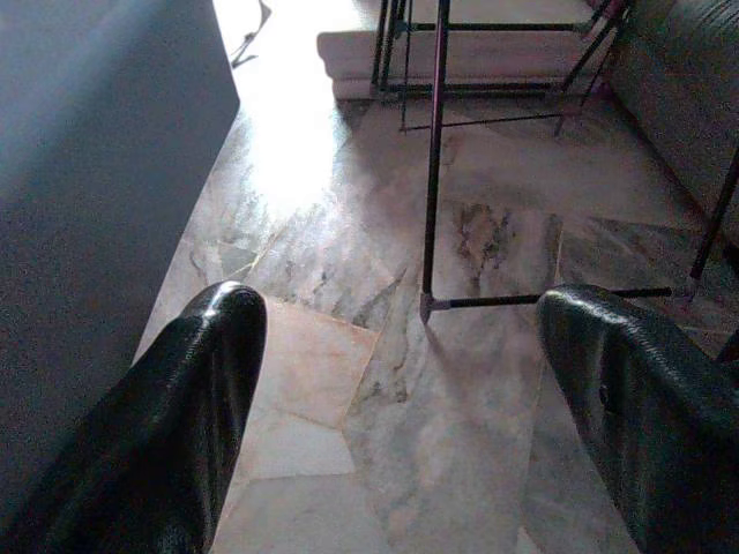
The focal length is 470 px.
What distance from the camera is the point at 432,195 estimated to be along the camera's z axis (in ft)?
2.544

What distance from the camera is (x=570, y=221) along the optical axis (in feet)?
3.584

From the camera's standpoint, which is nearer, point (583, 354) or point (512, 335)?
point (583, 354)

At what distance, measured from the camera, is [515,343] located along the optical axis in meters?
0.882

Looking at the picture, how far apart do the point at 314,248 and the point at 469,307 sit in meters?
0.348

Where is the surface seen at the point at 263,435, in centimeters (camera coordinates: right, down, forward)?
(-17.7, 25.3, 75.7)

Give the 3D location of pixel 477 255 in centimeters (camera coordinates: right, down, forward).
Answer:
(22.4, -5.0, 101.5)

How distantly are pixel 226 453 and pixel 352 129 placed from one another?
4.202 ft

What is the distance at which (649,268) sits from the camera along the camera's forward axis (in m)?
1.015

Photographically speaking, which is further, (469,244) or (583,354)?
(469,244)

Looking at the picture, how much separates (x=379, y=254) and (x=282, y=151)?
1.395ft

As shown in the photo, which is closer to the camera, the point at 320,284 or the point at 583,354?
the point at 583,354

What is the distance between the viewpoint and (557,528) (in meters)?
0.689

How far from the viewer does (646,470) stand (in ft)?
0.221

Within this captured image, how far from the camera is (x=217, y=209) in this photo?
1072 millimetres

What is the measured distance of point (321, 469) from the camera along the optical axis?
28.68 inches

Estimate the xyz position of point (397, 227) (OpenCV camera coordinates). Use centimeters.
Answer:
(5.4, -11.5, 106.0)

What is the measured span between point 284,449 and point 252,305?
2.339 ft

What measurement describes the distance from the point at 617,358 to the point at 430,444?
73.3cm

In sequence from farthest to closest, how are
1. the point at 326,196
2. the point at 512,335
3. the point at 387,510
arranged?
the point at 326,196
the point at 512,335
the point at 387,510

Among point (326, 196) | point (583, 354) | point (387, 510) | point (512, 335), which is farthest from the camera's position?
point (326, 196)

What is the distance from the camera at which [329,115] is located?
1322 millimetres

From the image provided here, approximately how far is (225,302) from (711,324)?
1085 millimetres
